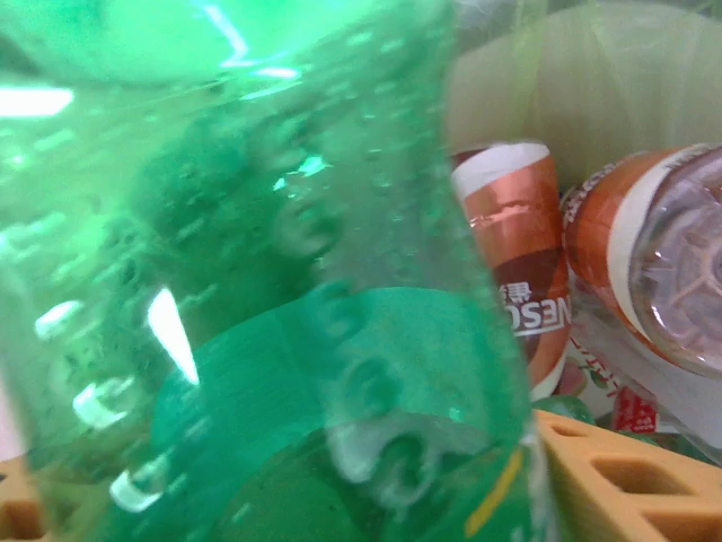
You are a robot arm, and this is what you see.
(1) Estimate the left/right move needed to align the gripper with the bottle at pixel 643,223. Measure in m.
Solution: Best guess: 0.070 m to the right.
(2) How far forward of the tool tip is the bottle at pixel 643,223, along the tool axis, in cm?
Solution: Estimated 3.6 cm.
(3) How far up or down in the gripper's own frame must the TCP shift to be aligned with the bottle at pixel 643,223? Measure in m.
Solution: Move 0.033 m up.
